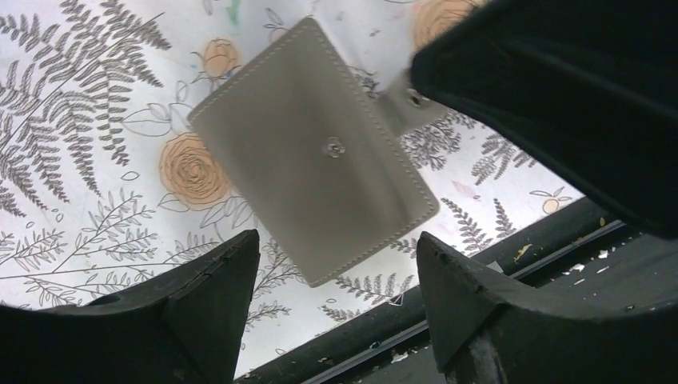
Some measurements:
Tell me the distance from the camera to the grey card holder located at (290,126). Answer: 0.15 metres
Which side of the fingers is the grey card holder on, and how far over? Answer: 0.02 metres left
